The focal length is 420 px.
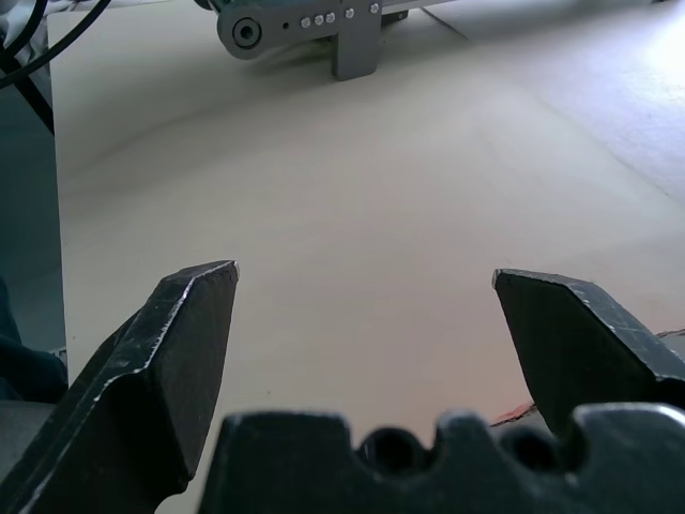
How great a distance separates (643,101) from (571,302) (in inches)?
14.08

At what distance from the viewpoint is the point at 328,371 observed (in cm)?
18.8

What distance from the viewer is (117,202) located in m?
0.26

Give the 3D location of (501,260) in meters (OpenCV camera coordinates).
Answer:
(0.090, 0.002, 0.232)

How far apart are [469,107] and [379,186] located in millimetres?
124

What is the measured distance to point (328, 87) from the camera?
35.1 cm

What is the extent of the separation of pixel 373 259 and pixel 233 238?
0.261 feet

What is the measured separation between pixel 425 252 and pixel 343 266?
47mm

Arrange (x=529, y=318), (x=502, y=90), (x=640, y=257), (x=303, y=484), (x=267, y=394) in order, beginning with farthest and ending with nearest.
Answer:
(x=502, y=90)
(x=640, y=257)
(x=267, y=394)
(x=529, y=318)
(x=303, y=484)

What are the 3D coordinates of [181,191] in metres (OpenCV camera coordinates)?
(-0.098, -0.041, 0.264)

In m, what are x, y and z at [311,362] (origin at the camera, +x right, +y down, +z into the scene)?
(-0.012, 0.048, 0.190)

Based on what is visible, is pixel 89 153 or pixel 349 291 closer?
pixel 349 291

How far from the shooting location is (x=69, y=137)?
0.29 m

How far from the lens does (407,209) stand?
259 millimetres

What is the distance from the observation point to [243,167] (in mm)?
281

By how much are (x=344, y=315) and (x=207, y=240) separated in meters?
0.09

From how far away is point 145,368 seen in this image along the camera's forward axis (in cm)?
5.8

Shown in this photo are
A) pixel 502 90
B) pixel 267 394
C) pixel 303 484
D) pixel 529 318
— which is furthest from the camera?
pixel 502 90

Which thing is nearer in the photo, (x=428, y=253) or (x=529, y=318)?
(x=529, y=318)

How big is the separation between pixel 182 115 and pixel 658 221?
33.0 centimetres

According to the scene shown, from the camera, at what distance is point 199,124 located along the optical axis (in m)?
0.31

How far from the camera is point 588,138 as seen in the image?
1.005 ft

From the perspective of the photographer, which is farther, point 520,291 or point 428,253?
point 428,253
